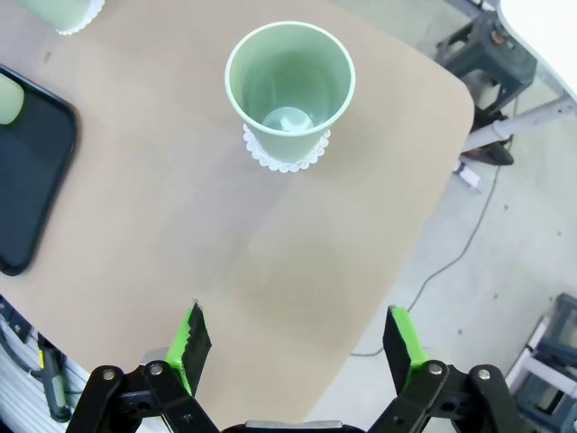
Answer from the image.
Can you see whether the spot at (233, 256) or the spot at (483, 288) is farther from the camera? Format: JSON
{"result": "spot at (483, 288)"}
